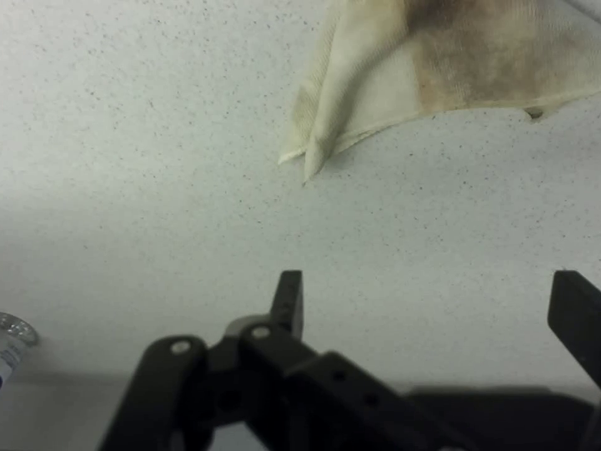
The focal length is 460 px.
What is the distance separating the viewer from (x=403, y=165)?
37.0 centimetres

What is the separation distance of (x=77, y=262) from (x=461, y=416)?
51.2cm

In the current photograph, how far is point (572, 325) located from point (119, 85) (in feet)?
1.166

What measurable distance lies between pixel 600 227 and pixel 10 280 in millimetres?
625

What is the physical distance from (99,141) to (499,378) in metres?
0.502

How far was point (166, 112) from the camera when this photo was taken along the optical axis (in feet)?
1.244

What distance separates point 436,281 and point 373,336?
11.2 centimetres

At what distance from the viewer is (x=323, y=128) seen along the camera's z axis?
0.318 m

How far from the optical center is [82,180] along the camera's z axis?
0.438 metres

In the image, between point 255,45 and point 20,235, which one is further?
point 20,235

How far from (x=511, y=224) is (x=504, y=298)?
0.098m

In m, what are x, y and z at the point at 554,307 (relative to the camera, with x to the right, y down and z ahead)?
(0.087, 0.028, 0.151)

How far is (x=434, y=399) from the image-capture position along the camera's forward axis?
93 mm

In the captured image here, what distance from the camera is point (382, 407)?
8.2 cm

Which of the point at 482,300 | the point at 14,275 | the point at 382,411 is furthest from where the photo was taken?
the point at 14,275

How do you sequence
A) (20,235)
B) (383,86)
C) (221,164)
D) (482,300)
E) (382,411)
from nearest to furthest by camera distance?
(382,411) < (383,86) < (221,164) < (482,300) < (20,235)

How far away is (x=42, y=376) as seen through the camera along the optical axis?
725 millimetres

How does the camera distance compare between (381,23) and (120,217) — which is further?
(120,217)

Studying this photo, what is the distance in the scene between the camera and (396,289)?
0.465 metres

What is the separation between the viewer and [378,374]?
1.854 feet

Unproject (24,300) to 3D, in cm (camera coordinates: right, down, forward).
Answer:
(-33.3, 9.1, 58.4)

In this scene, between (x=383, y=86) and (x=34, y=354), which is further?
(x=34, y=354)

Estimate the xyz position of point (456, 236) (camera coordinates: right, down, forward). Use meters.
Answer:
(0.142, 0.010, 0.409)
